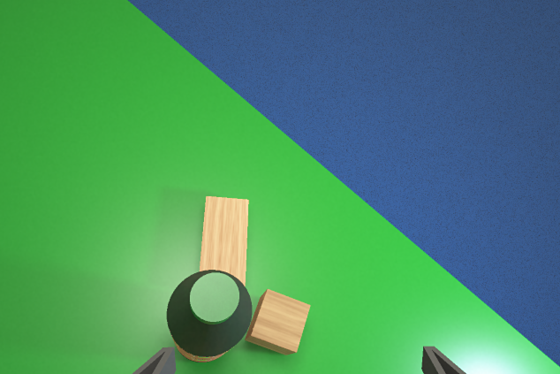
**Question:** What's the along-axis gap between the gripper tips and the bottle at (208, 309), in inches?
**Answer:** 4 in.

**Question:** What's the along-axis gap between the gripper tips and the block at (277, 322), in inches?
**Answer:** 9 in.

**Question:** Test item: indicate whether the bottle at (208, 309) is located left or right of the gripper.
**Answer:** Left.

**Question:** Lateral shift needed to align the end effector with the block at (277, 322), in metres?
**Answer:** Left by 0.02 m.

